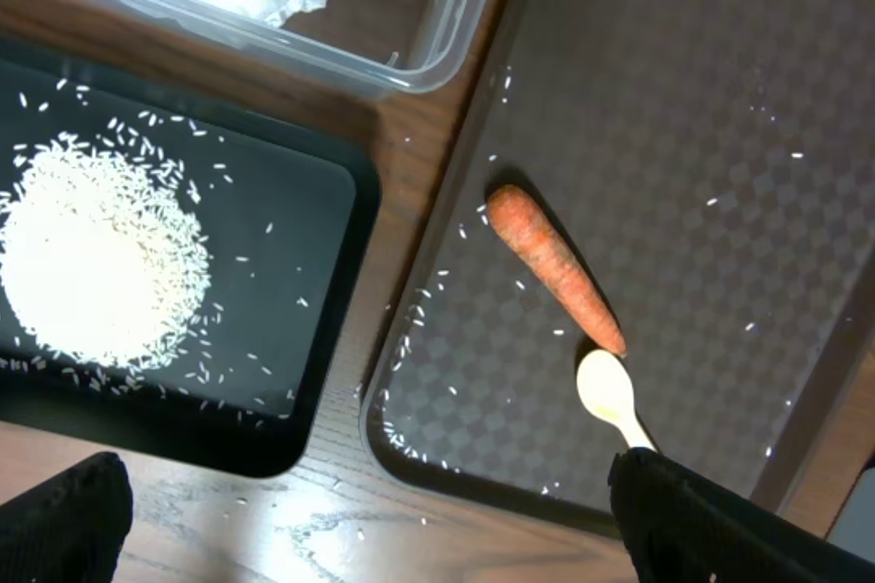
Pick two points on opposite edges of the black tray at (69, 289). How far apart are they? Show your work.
Actual size ≈ 19.7 cm
Edges: (39, 427), (119, 71)
Size in pixels = √((119 − 39)² + (427 − 71)²) = 365 px
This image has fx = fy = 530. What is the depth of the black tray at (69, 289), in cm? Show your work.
Depth = focal length × actual size / size in pixels = 530 × 19.7 / 365 = 28.6 cm
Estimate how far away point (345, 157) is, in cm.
29.6
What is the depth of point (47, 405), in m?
0.297
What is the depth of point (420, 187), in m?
0.306
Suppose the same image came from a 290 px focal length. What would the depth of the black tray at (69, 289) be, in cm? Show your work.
Depth = focal length × actual size / size in pixels = 290 × 19.7 / 365 = 15.7 cm
